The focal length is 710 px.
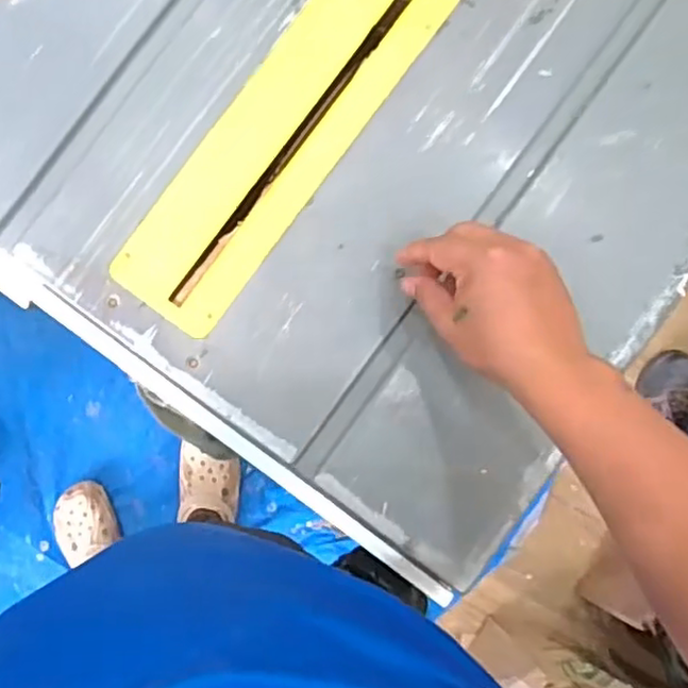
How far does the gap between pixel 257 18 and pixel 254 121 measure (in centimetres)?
8.1

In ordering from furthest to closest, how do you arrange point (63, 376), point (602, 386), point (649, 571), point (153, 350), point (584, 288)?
point (63, 376), point (584, 288), point (153, 350), point (602, 386), point (649, 571)

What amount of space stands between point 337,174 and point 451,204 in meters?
0.095

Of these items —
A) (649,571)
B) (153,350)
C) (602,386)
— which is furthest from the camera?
(153,350)

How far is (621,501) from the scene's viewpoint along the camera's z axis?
0.423m

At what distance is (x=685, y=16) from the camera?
62.9 cm

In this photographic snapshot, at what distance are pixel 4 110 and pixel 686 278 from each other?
55.6cm

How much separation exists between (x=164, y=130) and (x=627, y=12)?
38.7 centimetres

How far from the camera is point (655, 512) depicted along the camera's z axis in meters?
0.409

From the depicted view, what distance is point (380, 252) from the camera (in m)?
0.573

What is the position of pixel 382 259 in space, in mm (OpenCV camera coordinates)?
(25, -66, 573)

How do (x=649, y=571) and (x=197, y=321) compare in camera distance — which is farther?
(x=197, y=321)

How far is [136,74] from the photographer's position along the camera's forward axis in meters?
0.542

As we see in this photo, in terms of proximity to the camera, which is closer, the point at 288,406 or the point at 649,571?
the point at 649,571

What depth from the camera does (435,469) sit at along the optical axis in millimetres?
576

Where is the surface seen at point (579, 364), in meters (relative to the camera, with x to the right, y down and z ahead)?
(0.139, 0.013, 0.466)

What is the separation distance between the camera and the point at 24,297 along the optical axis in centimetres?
52.7

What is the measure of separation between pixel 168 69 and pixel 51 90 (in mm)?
94

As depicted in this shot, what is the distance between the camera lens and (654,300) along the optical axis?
0.619 meters

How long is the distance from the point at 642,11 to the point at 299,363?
400 millimetres

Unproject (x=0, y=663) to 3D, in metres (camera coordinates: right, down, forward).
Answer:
(-0.165, 0.153, 0.313)

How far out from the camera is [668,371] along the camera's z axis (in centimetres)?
151.0

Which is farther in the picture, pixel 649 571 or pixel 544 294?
pixel 544 294
